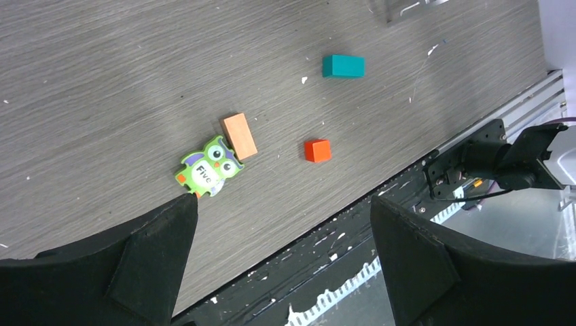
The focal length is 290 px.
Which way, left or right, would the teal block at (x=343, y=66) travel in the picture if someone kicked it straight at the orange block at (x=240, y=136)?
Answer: Left.
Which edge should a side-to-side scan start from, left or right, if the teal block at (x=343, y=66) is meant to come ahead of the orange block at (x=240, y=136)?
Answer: Right.
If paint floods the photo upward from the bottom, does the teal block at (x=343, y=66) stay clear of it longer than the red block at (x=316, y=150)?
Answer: Yes.
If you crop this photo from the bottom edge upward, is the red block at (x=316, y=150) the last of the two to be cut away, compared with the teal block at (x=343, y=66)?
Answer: No.
